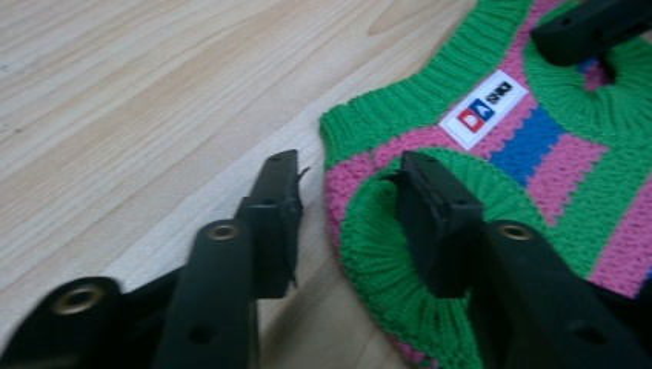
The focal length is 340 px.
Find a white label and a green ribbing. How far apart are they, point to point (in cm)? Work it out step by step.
White label: at (479, 113), depth ≈ 12.3 cm
Green ribbing: at (379, 114), depth ≈ 12.0 cm
Difference in the image plane ≈ 3.7 cm
Depth difference = 12.3 - 12.0 = 0.3 cm
Straight-line distance = √(difference in the image plane² + depth difference²) = √(3.7² + 0.3²) = 3.7 cm
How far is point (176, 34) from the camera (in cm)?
13.8
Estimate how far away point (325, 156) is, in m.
0.12
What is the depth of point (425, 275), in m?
0.08
